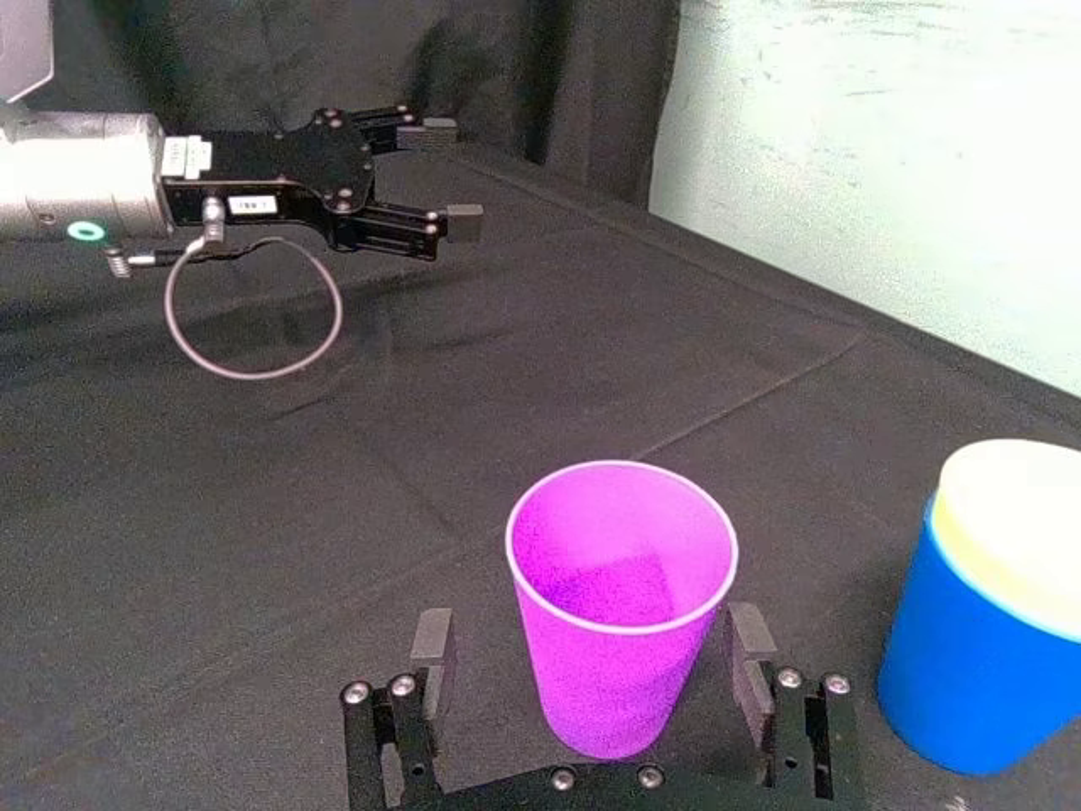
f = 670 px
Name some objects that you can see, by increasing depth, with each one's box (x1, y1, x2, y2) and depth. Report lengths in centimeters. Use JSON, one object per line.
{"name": "blue cup", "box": [878, 498, 1081, 776], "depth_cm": 18.4}
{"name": "purple cup", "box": [505, 461, 738, 759], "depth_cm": 23.1}

